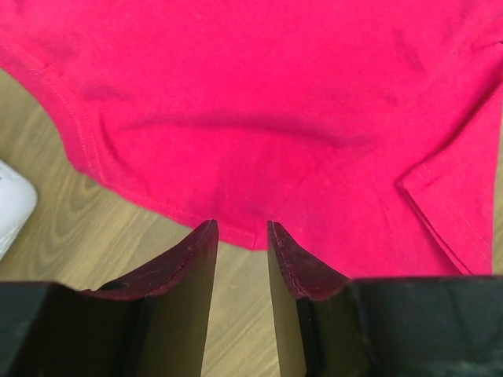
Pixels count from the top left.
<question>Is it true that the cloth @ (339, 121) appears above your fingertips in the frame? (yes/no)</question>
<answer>yes</answer>
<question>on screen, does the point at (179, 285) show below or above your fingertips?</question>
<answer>below</answer>
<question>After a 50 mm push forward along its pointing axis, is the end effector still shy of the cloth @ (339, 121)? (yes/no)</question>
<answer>yes</answer>
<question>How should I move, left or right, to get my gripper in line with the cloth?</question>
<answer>right</answer>
